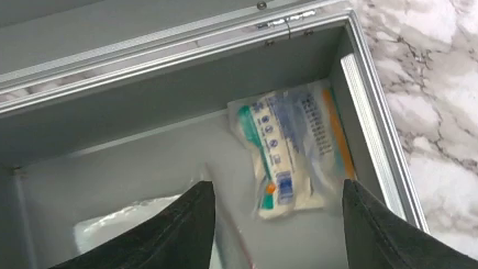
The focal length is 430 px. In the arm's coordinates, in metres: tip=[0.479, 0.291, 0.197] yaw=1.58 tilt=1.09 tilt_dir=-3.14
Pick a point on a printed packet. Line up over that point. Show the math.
Printed packet: at (292, 148)
Spot straight below the gripper: (282, 209)
Offset right in the image: about 0.007 m
Offset up in the image: about 0.042 m
Image right, in the arm's axes = (cos(yaw), sin(yaw)) = (cos(1.58), sin(1.58)) = (-0.009, 1.000)
Image up, in the arm's axes = (-sin(yaw), cos(yaw)) = (-1.000, -0.009)
Move = offset right * image right + offset up * image up = 0.007 * (-0.009, 1.000) + 0.042 * (-1.000, -0.009) = (-0.042, 0.007) m
Target = tip + move = (0.479, 0.291) + (-0.042, 0.007) = (0.437, 0.298) m
Length of the move = sqrt((-0.042)^2 + 0.007^2) = 0.043 m
Lined up already (within 0.02 m)? 0.043 >= 0.02, so no
